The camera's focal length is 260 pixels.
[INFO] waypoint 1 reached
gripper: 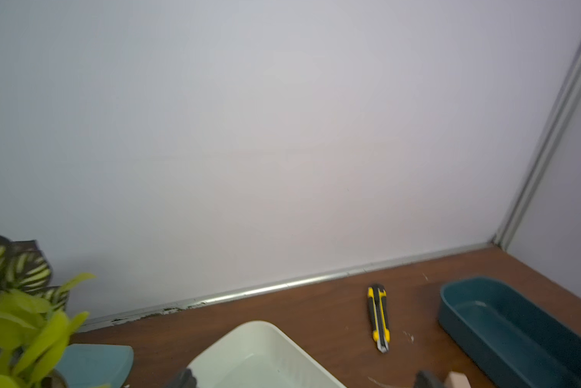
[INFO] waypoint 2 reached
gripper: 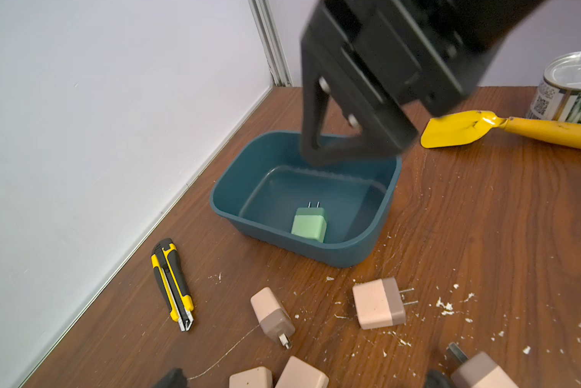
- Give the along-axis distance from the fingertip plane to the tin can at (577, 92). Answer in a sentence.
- To be level with the tin can at (577, 92), the gripper must still advance 26.5 cm.
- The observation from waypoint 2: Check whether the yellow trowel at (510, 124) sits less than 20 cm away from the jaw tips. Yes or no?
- No.
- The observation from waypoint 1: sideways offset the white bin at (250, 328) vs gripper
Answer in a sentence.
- The side offset from the fingertips to the white bin at (250, 328) works out to 8.4 cm to the left.
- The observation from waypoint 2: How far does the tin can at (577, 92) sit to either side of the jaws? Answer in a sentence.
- The arm's lateral step to align the jaws with the tin can at (577, 92) is 31.6 cm to the right.
